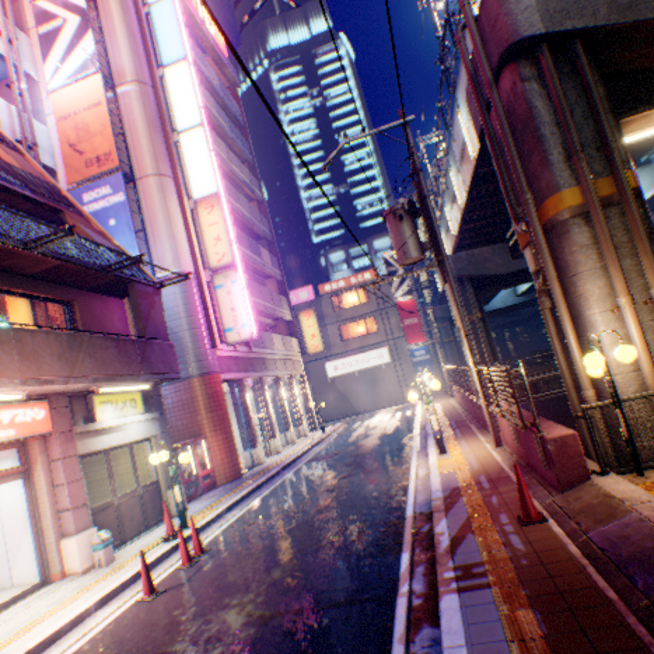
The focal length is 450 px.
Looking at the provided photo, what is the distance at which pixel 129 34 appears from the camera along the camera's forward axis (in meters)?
20.8

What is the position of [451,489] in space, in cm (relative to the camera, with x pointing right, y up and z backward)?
(261, -341, -928)

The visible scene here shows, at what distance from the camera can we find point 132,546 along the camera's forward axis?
11374 millimetres

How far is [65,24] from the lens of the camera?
2015cm

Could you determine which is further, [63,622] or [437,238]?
[437,238]

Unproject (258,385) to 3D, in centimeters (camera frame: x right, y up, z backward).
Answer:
(-378, -327, -2468)

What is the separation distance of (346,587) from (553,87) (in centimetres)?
918

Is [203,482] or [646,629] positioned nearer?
[646,629]

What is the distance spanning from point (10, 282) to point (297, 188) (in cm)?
6799

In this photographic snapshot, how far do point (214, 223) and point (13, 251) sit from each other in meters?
11.4

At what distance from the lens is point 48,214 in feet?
48.7

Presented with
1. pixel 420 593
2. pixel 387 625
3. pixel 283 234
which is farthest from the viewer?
pixel 283 234

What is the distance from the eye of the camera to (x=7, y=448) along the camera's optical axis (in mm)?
9858

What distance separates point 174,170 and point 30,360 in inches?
542

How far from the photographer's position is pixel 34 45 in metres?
21.6

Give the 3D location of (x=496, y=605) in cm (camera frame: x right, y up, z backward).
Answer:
(180, -296, -466)

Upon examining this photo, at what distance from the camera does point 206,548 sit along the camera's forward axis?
33.5ft

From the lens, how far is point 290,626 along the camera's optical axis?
5.74 meters

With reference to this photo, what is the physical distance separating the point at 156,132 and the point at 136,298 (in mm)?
10388

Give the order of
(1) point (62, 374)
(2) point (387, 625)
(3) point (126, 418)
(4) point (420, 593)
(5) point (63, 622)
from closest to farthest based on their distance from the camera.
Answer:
(2) point (387, 625) < (4) point (420, 593) < (5) point (63, 622) < (1) point (62, 374) < (3) point (126, 418)

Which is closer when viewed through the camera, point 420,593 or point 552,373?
point 420,593

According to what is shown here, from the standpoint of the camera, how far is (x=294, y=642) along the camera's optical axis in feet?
17.6

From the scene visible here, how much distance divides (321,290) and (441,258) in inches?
1234
